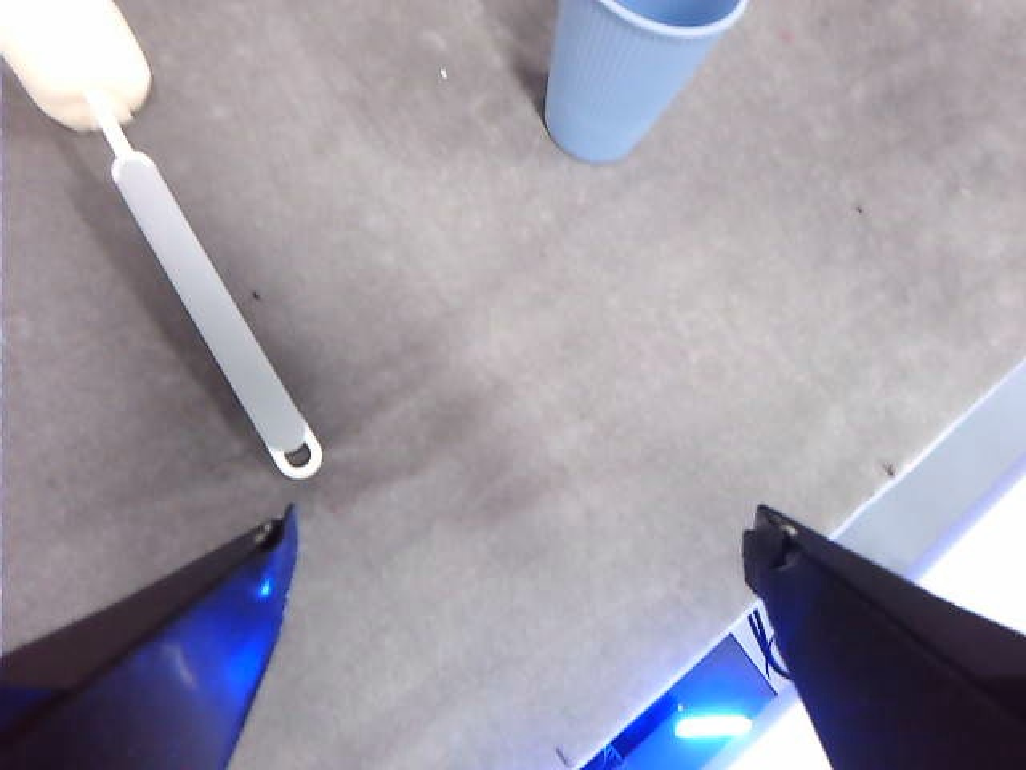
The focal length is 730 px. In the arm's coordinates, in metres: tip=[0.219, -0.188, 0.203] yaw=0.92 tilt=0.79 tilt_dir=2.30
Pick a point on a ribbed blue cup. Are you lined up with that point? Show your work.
Ribbed blue cup: at (626, 55)
Going straight down, the gripper lands at: (442, 634)
Offset right in the image ≈ 0.063 m
Offset up in the image ≈ 0.235 m
Image right, in the arm's axes = (cos(yaw), sin(yaw)) = (cos(0.92), sin(0.92)) = (0.606, 0.796)
Image up, in the arm's axes = (-sin(yaw), cos(yaw)) = (-0.796, 0.606)
Move = offset right * image right + offset up * image up = 0.063 * (0.606, 0.796) + 0.235 * (-0.796, 0.606) = (-0.149, 0.193) m
Target = tip + move = (0.219, -0.188) + (-0.149, 0.193) = (0.070, 0.005) m
Length of the move = sqrt((-0.149)^2 + 0.193^2) = 0.244 m
Lined up (within 0.02 m)? 0.244 >= 0.02, so no
